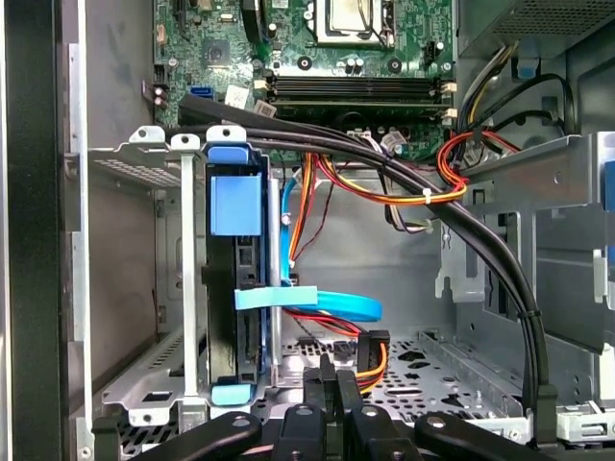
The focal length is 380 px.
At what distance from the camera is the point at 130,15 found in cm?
26.1

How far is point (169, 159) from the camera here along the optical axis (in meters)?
0.198

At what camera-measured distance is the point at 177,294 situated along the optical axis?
0.317 m

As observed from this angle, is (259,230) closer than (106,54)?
Yes

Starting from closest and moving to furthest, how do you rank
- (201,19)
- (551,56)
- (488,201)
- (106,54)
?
1. (106,54)
2. (488,201)
3. (201,19)
4. (551,56)

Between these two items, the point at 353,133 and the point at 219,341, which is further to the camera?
the point at 353,133

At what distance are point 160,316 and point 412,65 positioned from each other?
0.972ft

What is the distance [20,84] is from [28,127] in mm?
16

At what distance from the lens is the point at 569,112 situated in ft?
1.046

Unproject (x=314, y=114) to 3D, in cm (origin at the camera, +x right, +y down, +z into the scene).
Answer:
(0.5, -9.4, 29.5)

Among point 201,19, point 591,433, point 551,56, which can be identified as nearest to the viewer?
point 591,433

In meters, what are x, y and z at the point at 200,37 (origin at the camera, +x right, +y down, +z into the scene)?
(-0.087, -0.160, 0.305)

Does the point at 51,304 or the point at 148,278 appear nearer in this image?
the point at 51,304

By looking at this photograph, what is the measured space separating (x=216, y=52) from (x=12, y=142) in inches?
7.86

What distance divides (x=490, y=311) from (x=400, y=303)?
79 mm

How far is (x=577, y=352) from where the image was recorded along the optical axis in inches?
7.36

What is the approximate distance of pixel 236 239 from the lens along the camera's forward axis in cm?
17.1

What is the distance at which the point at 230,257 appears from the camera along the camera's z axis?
0.560 ft

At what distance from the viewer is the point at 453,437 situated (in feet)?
0.320

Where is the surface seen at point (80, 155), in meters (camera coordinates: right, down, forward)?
(-0.093, -0.033, 0.154)

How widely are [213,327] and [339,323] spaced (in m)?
0.073

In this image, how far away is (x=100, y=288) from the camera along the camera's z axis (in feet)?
0.686

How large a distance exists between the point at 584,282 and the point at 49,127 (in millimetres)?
247
